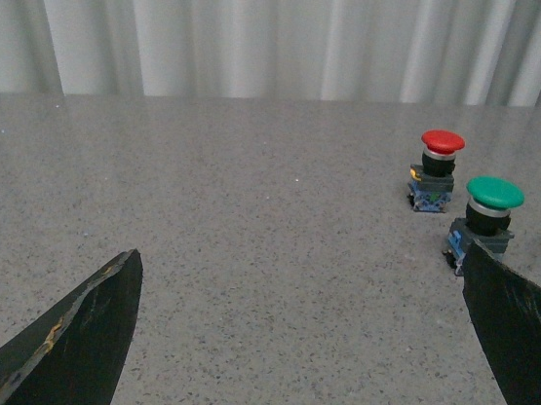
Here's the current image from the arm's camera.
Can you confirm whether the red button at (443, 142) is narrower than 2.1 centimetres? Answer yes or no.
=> No.
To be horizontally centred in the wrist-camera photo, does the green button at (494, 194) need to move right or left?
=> Left.
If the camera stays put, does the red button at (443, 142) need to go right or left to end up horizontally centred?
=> Left.
